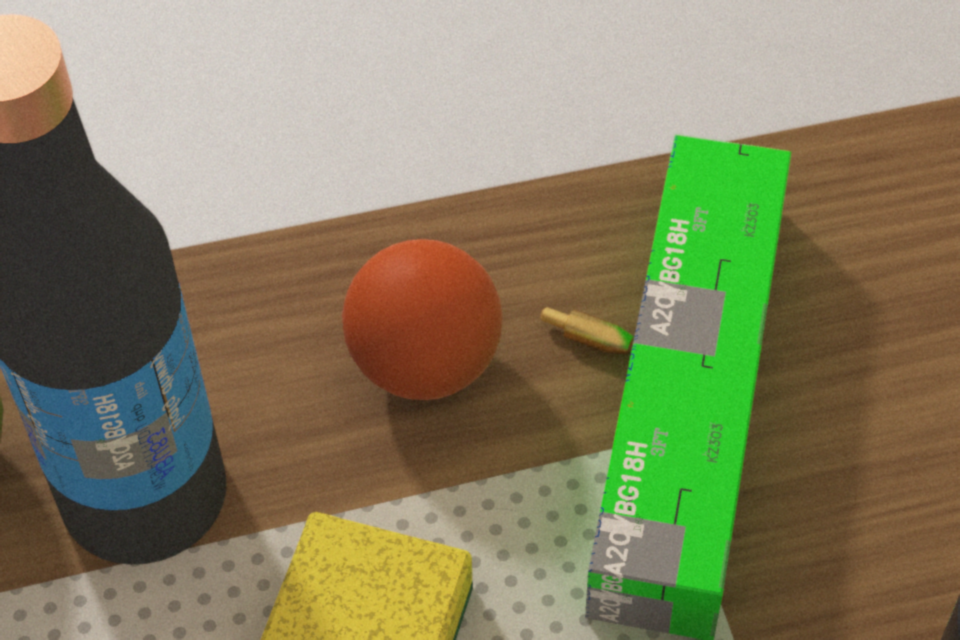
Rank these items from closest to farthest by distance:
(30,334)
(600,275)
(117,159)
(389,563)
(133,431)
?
(30,334)
(133,431)
(389,563)
(600,275)
(117,159)

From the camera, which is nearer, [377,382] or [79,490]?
[79,490]

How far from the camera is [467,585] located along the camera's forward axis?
67.0 cm

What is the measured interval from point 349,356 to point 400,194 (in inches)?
42.41

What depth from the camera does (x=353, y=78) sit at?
188.9 cm

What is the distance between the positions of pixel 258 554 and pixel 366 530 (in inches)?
1.86

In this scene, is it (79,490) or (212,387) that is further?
(212,387)

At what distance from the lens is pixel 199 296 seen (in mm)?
757

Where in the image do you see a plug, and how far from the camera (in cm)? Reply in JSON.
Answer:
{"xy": [590, 331], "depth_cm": 73.3}

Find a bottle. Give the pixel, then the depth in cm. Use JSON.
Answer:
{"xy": [95, 327], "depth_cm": 57.7}

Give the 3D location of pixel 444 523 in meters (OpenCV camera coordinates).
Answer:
(-0.013, 0.072, 0.700)

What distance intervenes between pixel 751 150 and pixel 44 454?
0.284 metres

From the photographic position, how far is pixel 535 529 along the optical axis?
698 mm

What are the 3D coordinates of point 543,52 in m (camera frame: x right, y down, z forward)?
(0.061, -0.257, 1.904)

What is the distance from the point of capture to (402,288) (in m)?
0.688

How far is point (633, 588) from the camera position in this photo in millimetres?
652

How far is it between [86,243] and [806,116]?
4.489 ft

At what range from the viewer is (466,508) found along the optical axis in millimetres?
703

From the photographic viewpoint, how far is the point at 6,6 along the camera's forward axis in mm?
1949
